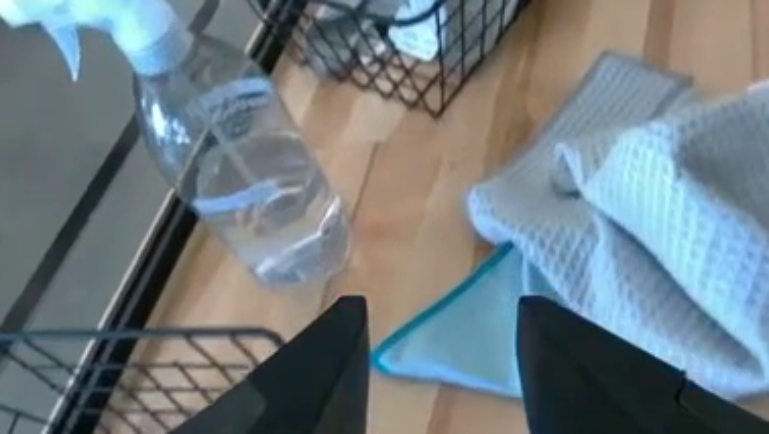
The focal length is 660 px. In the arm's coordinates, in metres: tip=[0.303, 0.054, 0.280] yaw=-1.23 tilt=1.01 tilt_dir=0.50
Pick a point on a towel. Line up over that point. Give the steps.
Towel: at (729, 229)
Spot straight below the gripper: below the picture
Error right in the picture ≈ 0.103 m
Error up in the picture ≈ 0.120 m
Picture right, in the arm's axes = (cos(yaw), sin(yaw)) = (cos(-1.23), sin(-1.23)) = (0.334, -0.942)
Picture up, in the arm's axes = (-sin(yaw), cos(yaw)) = (0.942, 0.334)
Move = error right * picture right + error up * picture up = 0.103 * (0.334, -0.942) + 0.120 * (0.942, 0.334) = (0.147, -0.057) m
Target = tip + move = (0.303, 0.054) + (0.147, -0.057) = (0.450, -0.003) m
Distance to move = sqrt(0.147^2 + (-0.057)^2) = 0.158 m
Lined up before the move (within 0.02 m)? 0.158 >= 0.02, so no
